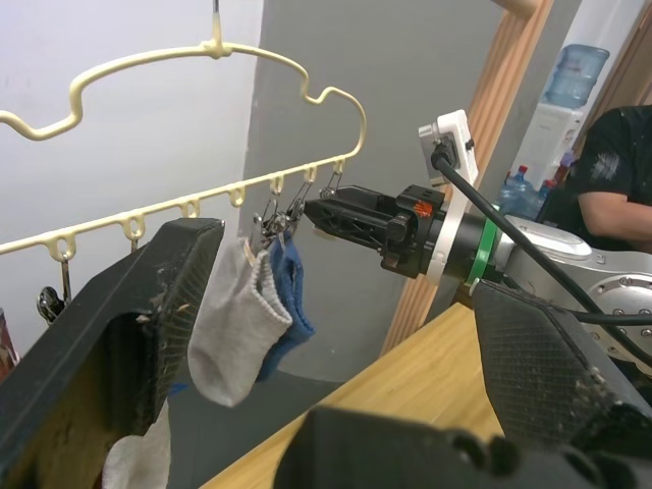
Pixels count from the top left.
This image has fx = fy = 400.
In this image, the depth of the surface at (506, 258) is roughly 26.2 centimeters.
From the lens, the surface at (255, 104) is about 102.7 centimeters away.
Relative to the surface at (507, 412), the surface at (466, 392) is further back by 37.4 centimeters.
